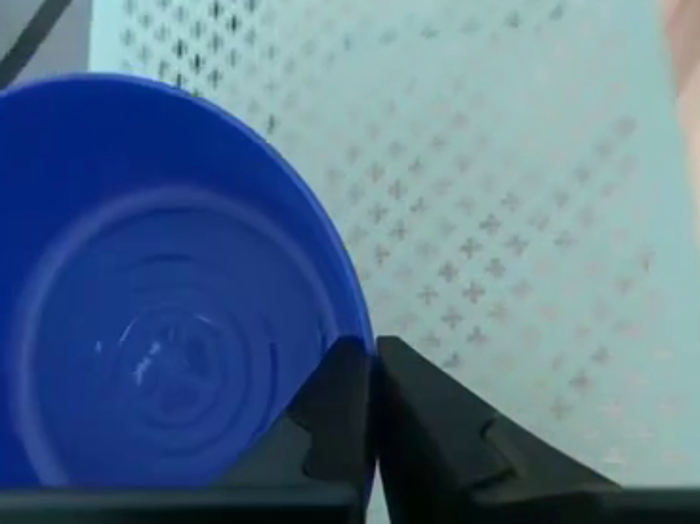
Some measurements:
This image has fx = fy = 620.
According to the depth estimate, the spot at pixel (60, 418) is 144 mm from the camera.
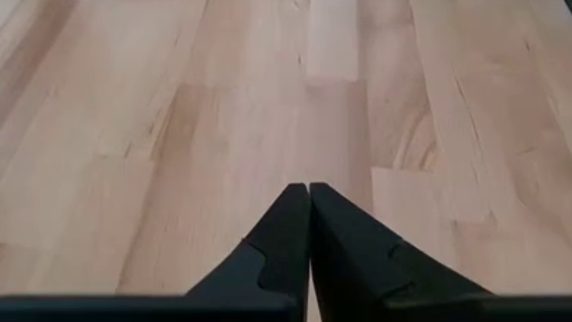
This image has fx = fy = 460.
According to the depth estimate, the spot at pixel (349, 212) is 89 mm from the camera.
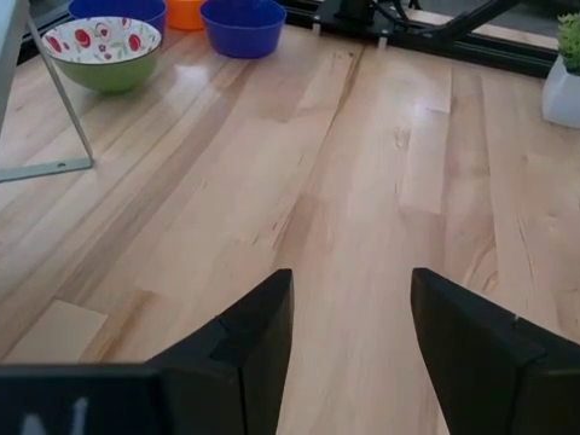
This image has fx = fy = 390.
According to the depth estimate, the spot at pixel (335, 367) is 266 mm from the camera.
